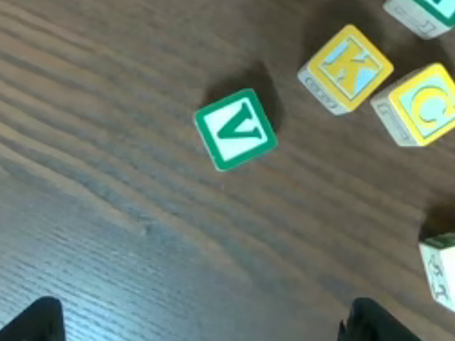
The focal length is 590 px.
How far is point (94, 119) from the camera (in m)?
0.300
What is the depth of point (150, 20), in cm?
30.2
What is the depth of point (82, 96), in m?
0.300
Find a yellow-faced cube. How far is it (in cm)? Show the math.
Pixel: (345, 71)
Opposite edges: (319, 98), (371, 46)
Size in the image = √((371 - 319)² + (98 - 46)²) = 74 px
Actual size ≈ 3.4 cm
Distance = focal length · actual size / size in the image = 590 · 3.4 / 74 = 27.1 cm
